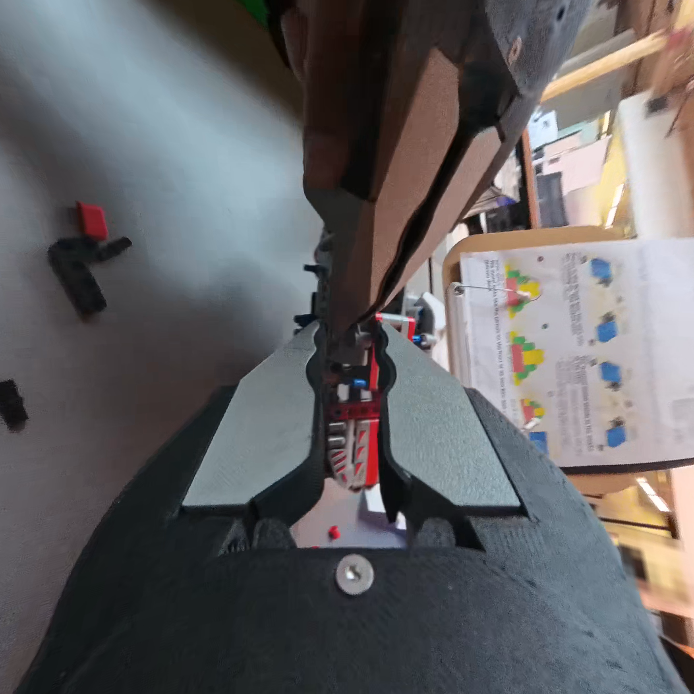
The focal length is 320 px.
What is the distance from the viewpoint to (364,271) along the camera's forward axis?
0.405 feet

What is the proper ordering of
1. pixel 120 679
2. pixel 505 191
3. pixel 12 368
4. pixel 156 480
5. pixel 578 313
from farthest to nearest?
pixel 578 313 > pixel 505 191 > pixel 12 368 > pixel 156 480 > pixel 120 679

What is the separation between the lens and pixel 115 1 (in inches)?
6.63

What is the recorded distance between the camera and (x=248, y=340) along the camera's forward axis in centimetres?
21.6

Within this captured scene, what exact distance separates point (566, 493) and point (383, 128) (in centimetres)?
10.1

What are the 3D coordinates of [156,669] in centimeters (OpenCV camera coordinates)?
(-2.4, 4.1, 4.0)

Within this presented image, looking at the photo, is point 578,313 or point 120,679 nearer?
point 120,679

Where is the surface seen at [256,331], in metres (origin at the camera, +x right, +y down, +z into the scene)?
(-0.062, -0.011, 0.222)

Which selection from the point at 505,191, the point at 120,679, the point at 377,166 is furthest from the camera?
the point at 505,191

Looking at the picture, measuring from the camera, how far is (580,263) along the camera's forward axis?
407 millimetres

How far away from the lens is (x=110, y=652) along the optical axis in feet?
0.136

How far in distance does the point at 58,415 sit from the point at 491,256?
0.442 m

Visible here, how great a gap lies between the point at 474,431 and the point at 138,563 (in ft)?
0.242

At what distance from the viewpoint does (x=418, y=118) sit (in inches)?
3.74

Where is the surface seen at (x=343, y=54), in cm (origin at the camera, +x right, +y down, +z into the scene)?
(-0.1, -8.3, 9.3)

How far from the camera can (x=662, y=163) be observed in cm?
493.4

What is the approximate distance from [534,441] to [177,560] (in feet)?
1.463

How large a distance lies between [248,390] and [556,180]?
3111 mm

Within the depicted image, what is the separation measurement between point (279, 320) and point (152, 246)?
93mm

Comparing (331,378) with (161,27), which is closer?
(331,378)

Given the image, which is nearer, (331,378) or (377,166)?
(377,166)

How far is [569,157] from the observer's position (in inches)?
138.62

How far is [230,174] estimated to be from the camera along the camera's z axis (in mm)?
217
